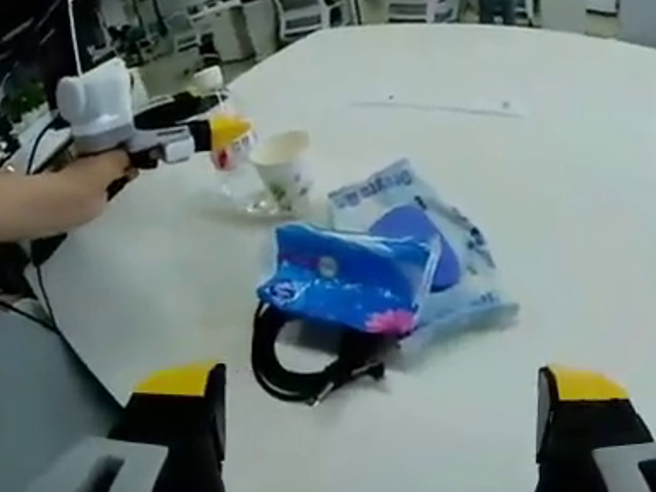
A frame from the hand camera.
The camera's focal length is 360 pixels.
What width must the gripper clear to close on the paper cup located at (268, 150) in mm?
52 millimeters.
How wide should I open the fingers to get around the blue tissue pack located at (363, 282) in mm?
75 millimeters.
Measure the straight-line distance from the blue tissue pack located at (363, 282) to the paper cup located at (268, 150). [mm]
201 millimeters.
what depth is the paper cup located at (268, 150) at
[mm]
391 millimeters.
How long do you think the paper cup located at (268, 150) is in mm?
86 millimeters.
